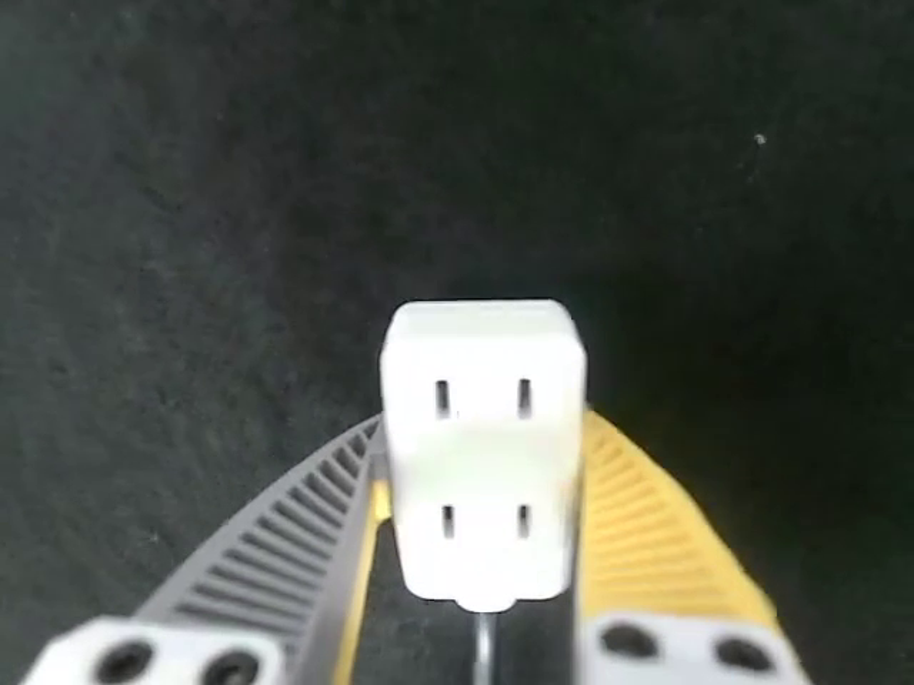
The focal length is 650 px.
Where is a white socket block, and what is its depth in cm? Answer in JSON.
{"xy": [483, 357], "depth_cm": 9.4}
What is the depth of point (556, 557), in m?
0.107
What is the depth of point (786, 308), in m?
0.116
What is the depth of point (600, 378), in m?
0.122
